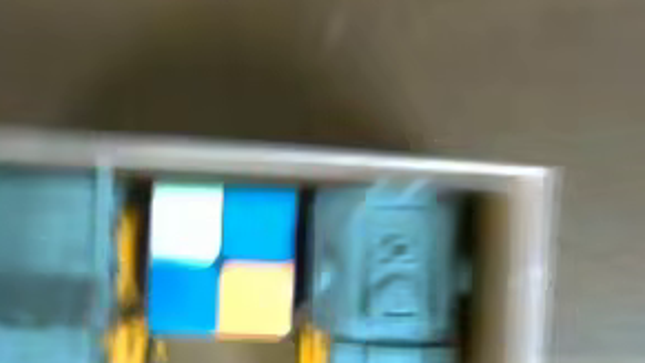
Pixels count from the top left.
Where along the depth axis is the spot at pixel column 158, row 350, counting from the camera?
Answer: approximately 28.6 centimetres
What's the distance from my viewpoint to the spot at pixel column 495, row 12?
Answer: approximately 31.6 centimetres
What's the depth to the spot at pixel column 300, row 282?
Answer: approximately 26.3 centimetres
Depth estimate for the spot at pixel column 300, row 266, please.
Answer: approximately 26.3 centimetres
